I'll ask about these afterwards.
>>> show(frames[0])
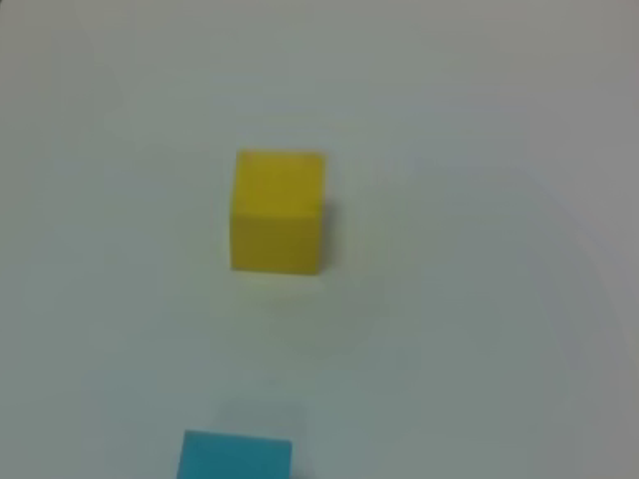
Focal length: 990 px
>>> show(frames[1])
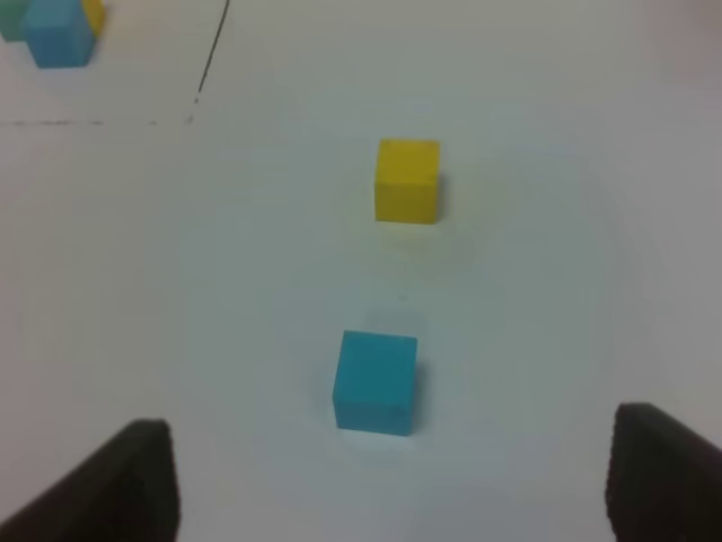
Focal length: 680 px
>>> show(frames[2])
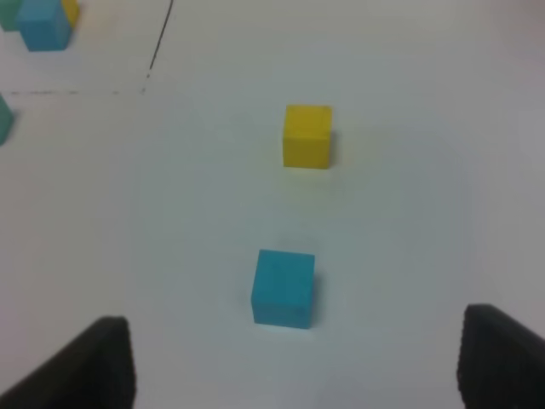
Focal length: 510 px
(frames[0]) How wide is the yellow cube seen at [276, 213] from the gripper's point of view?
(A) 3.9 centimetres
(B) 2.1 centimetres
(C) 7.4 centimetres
A
